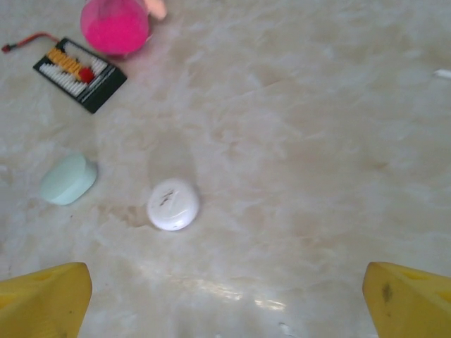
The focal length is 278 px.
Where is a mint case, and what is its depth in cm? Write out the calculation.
Pixel: (67, 179)
Edges: (47, 200), (89, 160)
Span in the image = √((89 - 47)² + (200 - 160)²) = 58 px
Physical span ≈ 5.9 cm
Depth = focal length × physical span / span in the image = 278 × 5.9 / 58 = 28.3 cm
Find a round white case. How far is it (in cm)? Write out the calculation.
Pixel: (172, 204)
Edges: (153, 224), (191, 186)
Span in the image = √((191 - 153)² + (224 - 186)²) = 54 px
Physical span ≈ 4.8 cm
Depth = focal length × physical span / span in the image = 278 × 4.8 / 54 = 24.7 cm
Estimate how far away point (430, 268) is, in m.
0.197
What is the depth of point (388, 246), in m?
0.210
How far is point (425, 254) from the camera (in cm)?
20.1
